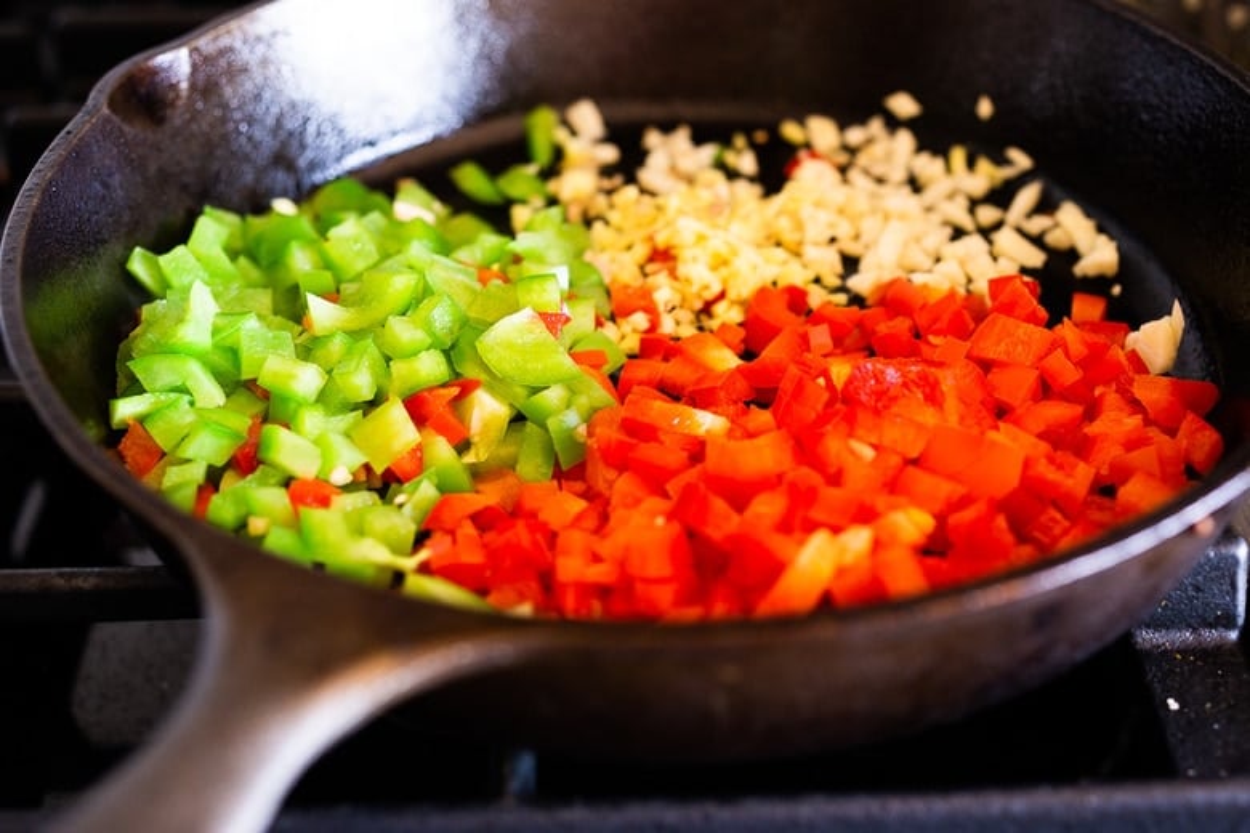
In this image, the depth of the minced garlic at (x=811, y=217) is roughly 460 mm.
Of the pair pixel (x=909, y=178) and pixel (x=693, y=390), the one farther out is pixel (x=909, y=178).
The 3D distance between the minced garlic at (x=811, y=217) and the cooking vegetables in pan at (x=656, y=375) comes to 67 mm.
The distance between the camera and pixel (x=731, y=540) comes out to 353 mm.
The distance between the camera and the cooking vegetables in pan at (x=656, y=375) comes out to 417 mm.
Along the camera's viewing axis, pixel (x=560, y=537) is 365 mm out.
